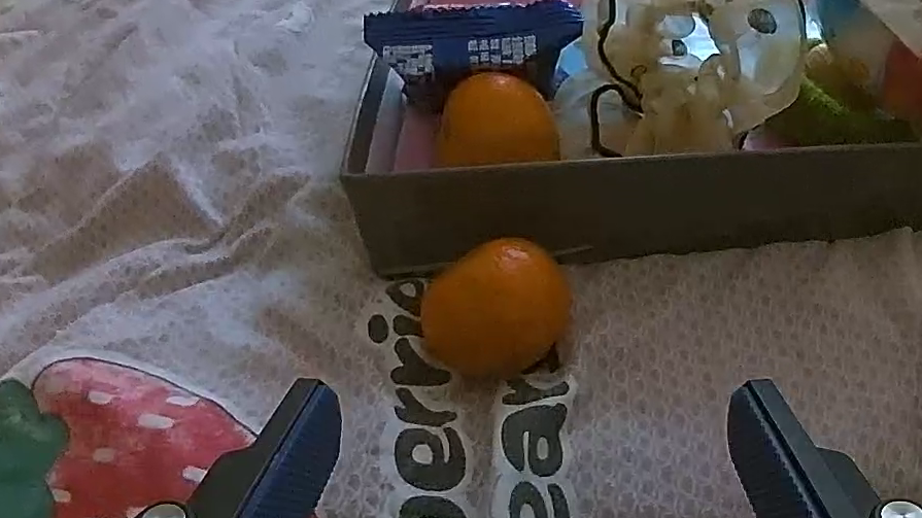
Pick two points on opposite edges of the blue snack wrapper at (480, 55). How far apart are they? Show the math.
Actual span ~ 5.7 cm
Endpoints: (384, 62), (563, 49)
Apparent span = sqrt((563 - 384)**2 + (62 - 49)**2) = 179 px
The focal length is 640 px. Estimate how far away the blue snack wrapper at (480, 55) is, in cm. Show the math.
Depth = focal length * actual span / apparent span = 640 * 5.7 / 179 = 20.4 cm
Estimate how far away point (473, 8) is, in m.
0.193
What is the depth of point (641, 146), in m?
0.190
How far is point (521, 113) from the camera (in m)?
0.187
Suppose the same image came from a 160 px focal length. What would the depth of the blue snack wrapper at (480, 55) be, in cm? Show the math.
Depth = focal length * actual span / apparent span = 160 * 5.7 / 179 = 5.1 cm
